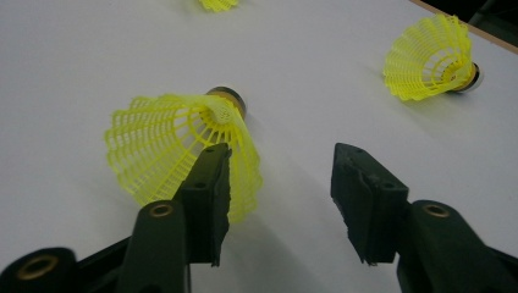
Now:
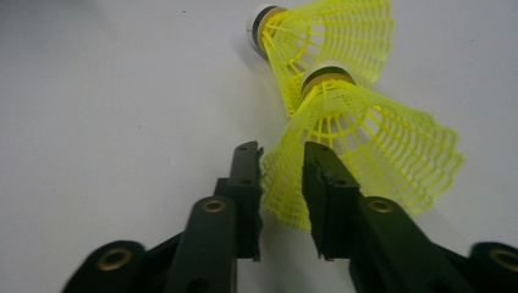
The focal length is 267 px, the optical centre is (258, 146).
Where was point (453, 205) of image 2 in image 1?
[280, 39]
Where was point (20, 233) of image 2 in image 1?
[42, 33]
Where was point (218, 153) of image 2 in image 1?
[155, 15]
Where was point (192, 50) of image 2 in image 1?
out of view
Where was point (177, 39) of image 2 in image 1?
out of view
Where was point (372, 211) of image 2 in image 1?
on the gripper
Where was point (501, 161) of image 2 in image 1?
[309, 29]
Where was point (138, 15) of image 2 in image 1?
out of view
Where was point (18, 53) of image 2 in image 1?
out of view
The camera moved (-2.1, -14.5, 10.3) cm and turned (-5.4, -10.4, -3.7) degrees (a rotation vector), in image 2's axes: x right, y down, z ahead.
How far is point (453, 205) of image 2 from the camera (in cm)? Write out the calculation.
Same point in image 1: (280, 39)
Lens distortion: small
Without the rotation = (280, 39) rotated by (5.4, 10.4, 3.7) degrees = (341, 7)
Parallax in y = 7 - 205 = -198 px
Pixels from centre = 7 - 146 = -139 px
Depth = (focal length · move down - pixels from centre · move ahead) / parallax = (267 · (-14.5) - (-139) · 10.3) / (-198) = (-3871.5 - (-1431.7)) / (-198) = -2439.8 / (-198) = 12.3 cm
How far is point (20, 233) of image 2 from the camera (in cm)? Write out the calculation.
Same point in image 1: (42, 33)
Lens distortion: small
Without the rotation = (42, 33) rotated by (5.4, 10.4, 3.7) degrees = (113, 6)
Parallax in y = 6 - 233 = -227 px
Pixels from centre = 6 - 146 = -140 px
Depth = (focal length · move down - pixels from centre · move ahead) / parallax = (267 · (-14.5) - (-140) · 10.3) / (-227) = (-3871.5 - (-1442)) / (-227) = -2429.5 / (-227) = 10.7 cm
